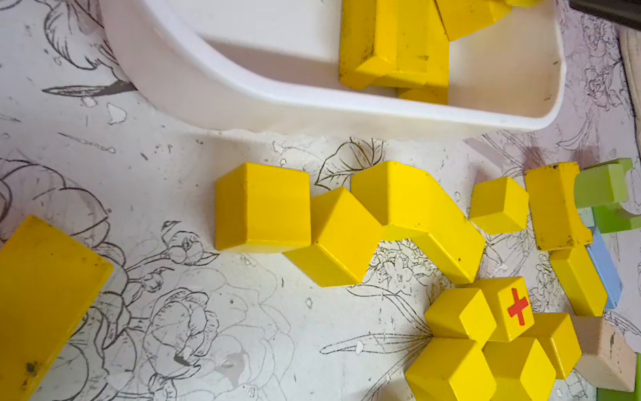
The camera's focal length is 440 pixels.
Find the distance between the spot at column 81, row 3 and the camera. Approx. 172 millimetres
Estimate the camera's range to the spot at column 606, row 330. Approx. 309 millimetres
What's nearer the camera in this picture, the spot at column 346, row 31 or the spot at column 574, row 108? The spot at column 346, row 31
